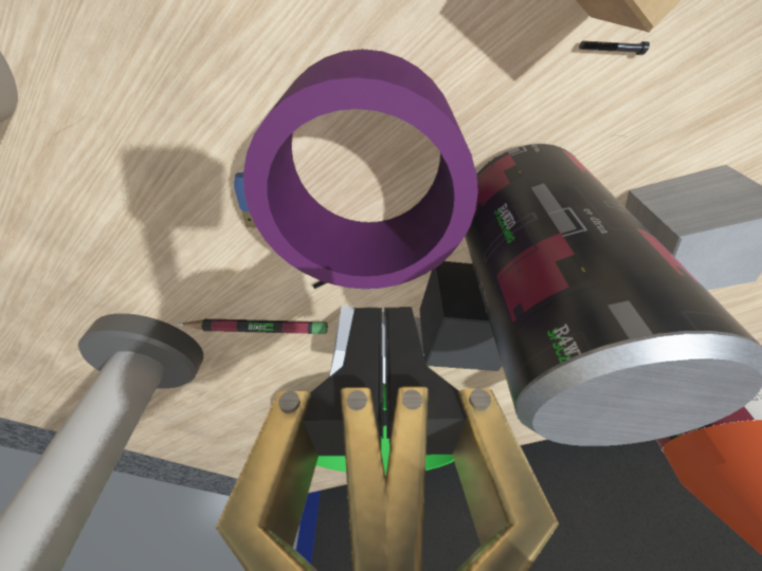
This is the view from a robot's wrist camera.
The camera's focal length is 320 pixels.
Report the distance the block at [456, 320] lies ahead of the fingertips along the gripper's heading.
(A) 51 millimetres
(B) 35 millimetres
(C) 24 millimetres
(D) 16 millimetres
A
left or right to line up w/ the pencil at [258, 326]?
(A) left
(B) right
A
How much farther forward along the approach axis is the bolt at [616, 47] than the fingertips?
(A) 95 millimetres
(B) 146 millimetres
A
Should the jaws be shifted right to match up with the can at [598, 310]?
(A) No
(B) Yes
B
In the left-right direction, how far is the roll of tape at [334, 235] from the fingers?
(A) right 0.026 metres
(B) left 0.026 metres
B
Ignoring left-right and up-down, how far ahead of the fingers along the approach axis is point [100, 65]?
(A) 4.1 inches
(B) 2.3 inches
A
